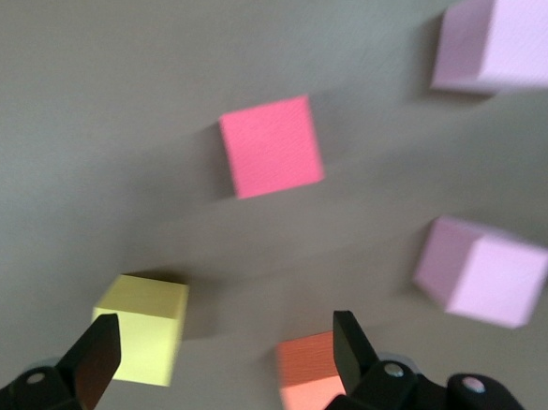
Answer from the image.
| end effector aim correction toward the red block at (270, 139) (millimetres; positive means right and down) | 25, -82 |
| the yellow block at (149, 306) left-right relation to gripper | left |
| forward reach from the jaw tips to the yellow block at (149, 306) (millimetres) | 118 |
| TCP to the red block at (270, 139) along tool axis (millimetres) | 94 |
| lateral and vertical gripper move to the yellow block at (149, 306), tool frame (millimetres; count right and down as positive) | -68, 49 |
